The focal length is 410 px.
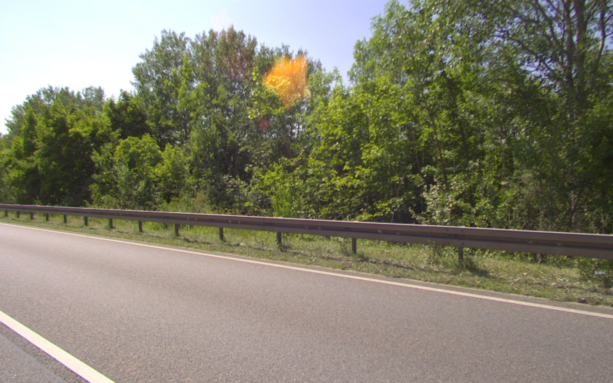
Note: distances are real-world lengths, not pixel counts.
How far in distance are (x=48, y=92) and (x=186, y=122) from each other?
28851 millimetres

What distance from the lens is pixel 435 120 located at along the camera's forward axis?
55.1ft

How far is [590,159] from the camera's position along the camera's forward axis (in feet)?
28.3

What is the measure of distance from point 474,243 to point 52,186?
2578 cm

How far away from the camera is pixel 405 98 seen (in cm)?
1467

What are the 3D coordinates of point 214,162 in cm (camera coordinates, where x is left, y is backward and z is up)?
(483, -2142, 148)

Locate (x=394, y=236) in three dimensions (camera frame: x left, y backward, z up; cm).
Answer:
(-148, -705, -73)

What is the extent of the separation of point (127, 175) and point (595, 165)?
1810cm

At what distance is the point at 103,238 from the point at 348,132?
351 inches

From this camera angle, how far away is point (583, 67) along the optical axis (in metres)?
8.19

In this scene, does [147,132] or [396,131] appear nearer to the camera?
[396,131]

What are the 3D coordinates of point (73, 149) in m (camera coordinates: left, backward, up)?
(14.01, -24.05, 2.45)

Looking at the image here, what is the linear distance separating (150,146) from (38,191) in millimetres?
9227

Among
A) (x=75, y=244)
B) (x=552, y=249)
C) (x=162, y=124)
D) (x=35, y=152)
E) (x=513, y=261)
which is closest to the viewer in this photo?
(x=552, y=249)

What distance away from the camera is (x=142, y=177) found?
69.9 feet

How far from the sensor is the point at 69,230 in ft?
46.9

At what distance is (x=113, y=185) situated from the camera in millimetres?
24025

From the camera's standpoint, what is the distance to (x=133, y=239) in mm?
11484

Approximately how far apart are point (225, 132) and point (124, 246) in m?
14.8

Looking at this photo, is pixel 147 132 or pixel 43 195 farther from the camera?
pixel 147 132

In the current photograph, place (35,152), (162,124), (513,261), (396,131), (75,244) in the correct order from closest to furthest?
(513,261) → (75,244) → (396,131) → (35,152) → (162,124)

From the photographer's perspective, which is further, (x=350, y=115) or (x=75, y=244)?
(x=350, y=115)

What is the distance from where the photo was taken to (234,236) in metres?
12.3
